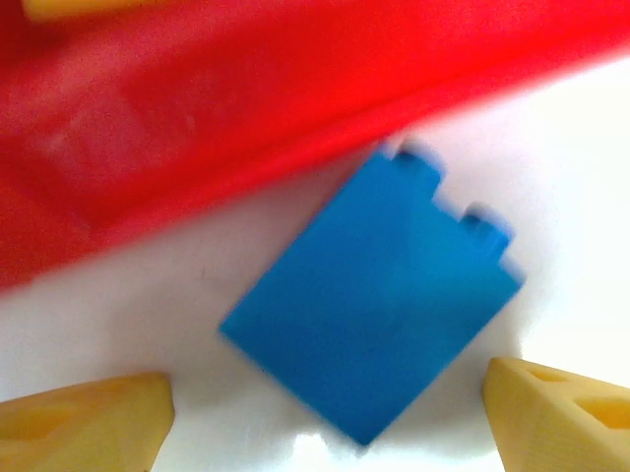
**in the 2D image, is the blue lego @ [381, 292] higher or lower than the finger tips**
higher

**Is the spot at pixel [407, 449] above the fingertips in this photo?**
no

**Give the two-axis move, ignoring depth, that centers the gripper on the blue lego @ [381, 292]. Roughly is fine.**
1 cm right, 4 cm up

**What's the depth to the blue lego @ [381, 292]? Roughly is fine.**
6 cm

